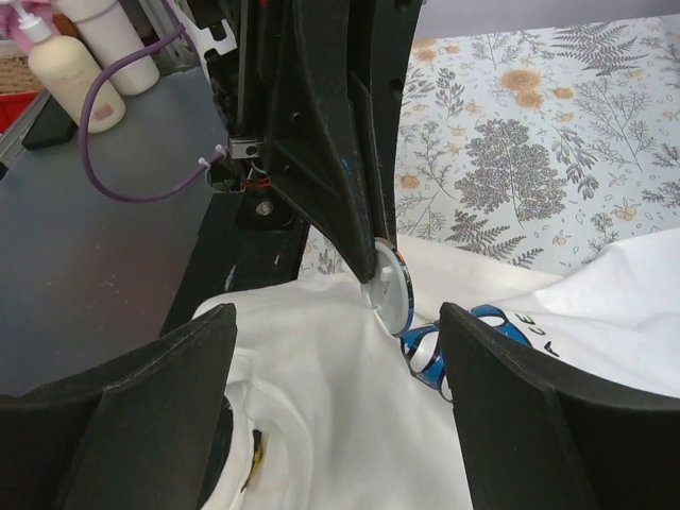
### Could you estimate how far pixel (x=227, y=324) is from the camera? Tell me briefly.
Somewhere near 139 mm.

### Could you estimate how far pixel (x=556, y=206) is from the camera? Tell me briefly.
Somewhere near 397 mm.

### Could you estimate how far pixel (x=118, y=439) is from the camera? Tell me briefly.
Somewhere near 72 mm.

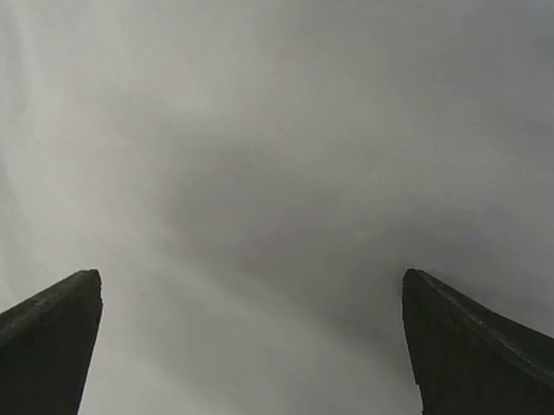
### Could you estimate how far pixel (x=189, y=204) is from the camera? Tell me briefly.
Somewhere near 174 mm.

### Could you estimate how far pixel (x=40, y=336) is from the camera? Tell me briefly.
Somewhere near 106 mm.

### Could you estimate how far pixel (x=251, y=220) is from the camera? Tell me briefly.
Somewhere near 167 mm.

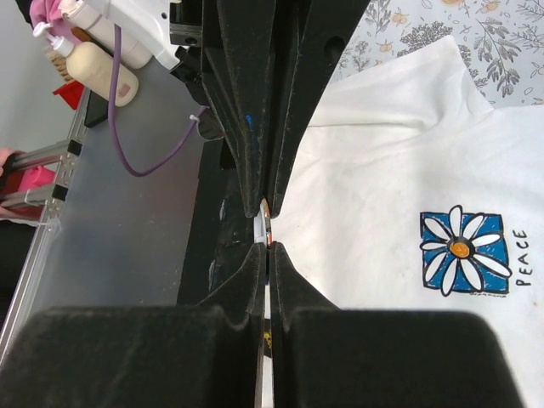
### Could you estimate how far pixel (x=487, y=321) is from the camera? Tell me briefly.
Somewhere near 282 mm.

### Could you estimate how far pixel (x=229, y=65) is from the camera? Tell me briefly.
Somewhere near 120 mm.

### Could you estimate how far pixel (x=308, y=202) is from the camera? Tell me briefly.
Somewhere near 404 mm.

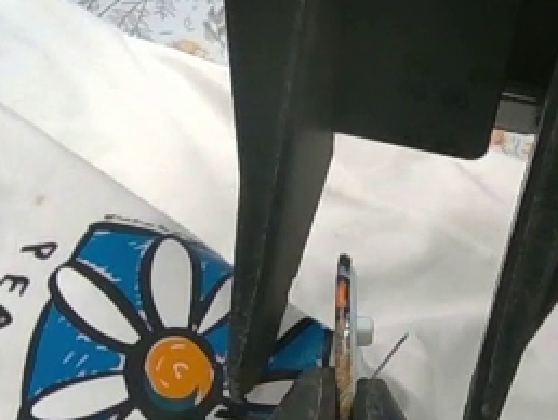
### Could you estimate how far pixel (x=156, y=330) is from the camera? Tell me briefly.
Somewhere near 187 mm.

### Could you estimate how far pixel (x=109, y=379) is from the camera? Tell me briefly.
Somewhere near 184 mm.

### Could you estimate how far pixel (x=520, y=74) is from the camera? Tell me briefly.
Somewhere near 163 mm.

